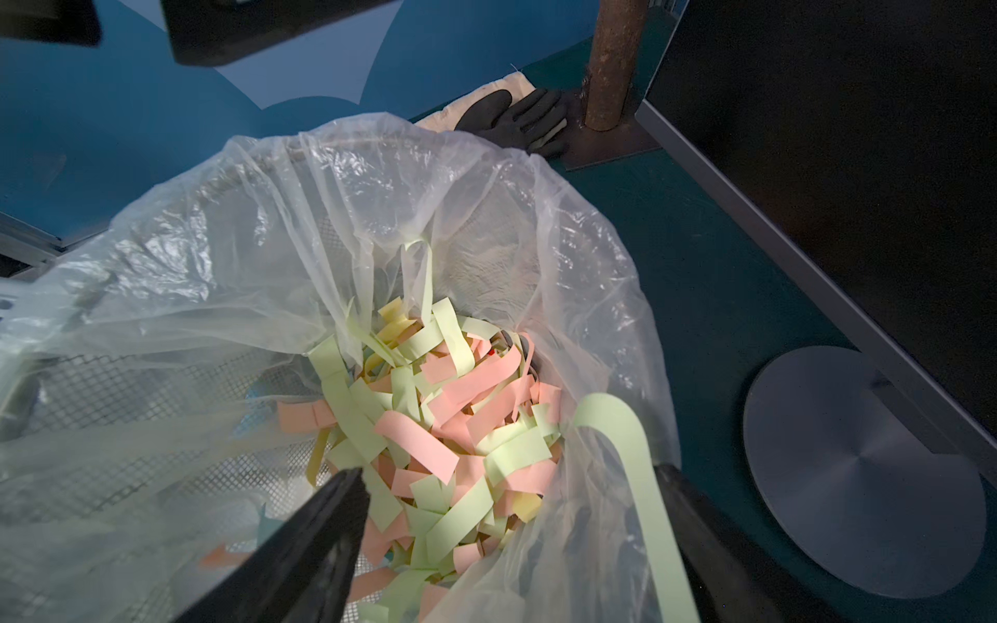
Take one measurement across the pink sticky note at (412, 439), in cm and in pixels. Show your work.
Actual size: about 7.0 cm
Endpoints: (381, 417), (454, 470)
Size in pixels = sqrt((454 - 381)^2 + (470 - 417)^2) = 90 px
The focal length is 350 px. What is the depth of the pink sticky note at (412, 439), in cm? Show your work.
Depth = focal length * actual size / size in pixels = 350 * 7.0 / 90 = 27.2 cm
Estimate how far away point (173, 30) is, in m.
0.087
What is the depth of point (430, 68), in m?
0.552
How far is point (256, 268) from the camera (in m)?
0.178
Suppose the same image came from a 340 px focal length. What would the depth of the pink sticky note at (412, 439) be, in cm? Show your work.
Depth = focal length * actual size / size in pixels = 340 * 7.0 / 90 = 26.4 cm
